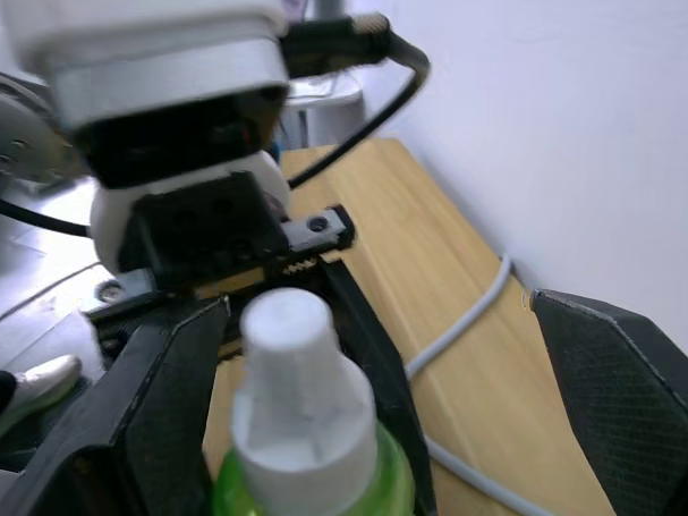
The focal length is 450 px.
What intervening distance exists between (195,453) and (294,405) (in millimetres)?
22

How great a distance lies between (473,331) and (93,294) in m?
0.258

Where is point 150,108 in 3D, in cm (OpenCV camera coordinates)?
(-3.3, -2.5, 7.5)

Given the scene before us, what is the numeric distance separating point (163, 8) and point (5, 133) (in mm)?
144

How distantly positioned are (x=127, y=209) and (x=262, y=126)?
0.055 meters

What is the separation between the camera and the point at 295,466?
74mm

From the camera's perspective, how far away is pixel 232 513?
3.38 inches

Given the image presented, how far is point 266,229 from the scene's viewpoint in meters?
0.123

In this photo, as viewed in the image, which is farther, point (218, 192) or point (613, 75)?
point (613, 75)

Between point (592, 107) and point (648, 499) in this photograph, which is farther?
point (592, 107)

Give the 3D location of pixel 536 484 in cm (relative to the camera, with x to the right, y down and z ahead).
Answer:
(10.2, 12.1, 23.3)

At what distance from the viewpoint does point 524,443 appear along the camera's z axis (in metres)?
0.251

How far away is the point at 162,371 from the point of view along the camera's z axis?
0.232 feet

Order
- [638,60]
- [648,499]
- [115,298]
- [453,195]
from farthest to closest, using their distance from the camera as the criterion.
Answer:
[453,195] → [638,60] → [115,298] → [648,499]

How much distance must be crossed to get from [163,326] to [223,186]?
0.057 metres

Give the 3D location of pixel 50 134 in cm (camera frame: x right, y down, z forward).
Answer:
(-11.9, -5.0, 17.7)

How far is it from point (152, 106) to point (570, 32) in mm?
276

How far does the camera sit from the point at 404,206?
443 mm

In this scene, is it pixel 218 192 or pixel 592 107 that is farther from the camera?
pixel 592 107

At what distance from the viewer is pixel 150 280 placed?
0.118 meters

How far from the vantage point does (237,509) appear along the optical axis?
8.6cm

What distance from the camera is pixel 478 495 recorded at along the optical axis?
0.752 feet

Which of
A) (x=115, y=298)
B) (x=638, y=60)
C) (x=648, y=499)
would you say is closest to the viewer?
(x=648, y=499)
